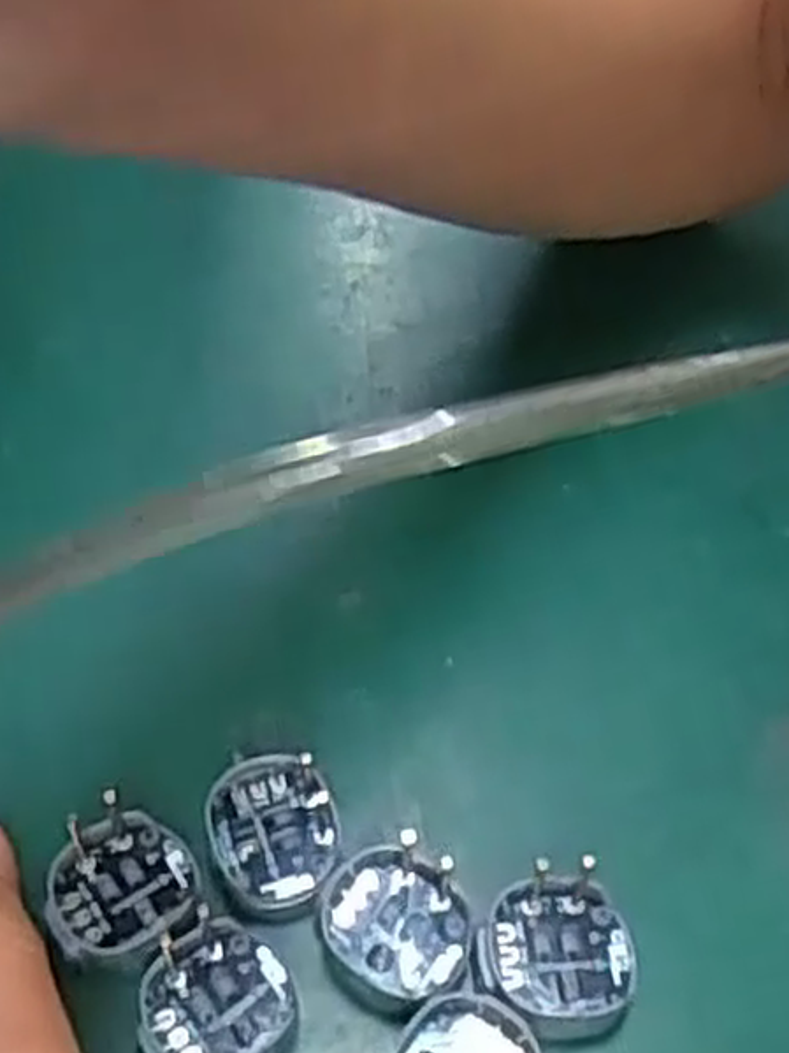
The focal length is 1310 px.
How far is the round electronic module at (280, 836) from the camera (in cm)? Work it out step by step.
Opposite edges: (275, 753), (275, 921)
True size ≈ 3.3 cm
Apparent size = 921 - 753 = 168 px
Depth = focal length * true size / apparent size = 1310 * 3.3 / 168 = 25.7 cm
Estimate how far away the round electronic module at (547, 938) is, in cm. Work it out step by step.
Opposite edges: (547, 859), (548, 1043)
True size ≈ 3.4 cm
Apparent size = sqrt((548 - 547)^2 + (1043 - 859)^2) = 184 px
Depth = focal length * true size / apparent size = 1310 * 3.4 / 184 = 24.2 cm
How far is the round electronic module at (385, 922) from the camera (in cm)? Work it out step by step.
Opposite edges: (400, 831), (400, 1017)
True size ≈ 3.5 cm
Apparent size = 1017 - 831 = 186 px
Depth = focal length * true size / apparent size = 1310 * 3.5 / 186 = 24.7 cm
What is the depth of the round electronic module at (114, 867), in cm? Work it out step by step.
Opposite edges: (112, 788), (112, 966)
True size ≈ 3.4 cm
Apparent size = 966 - 788 = 178 px
Depth = focal length * true size / apparent size = 1310 * 3.4 / 178 = 25.0 cm
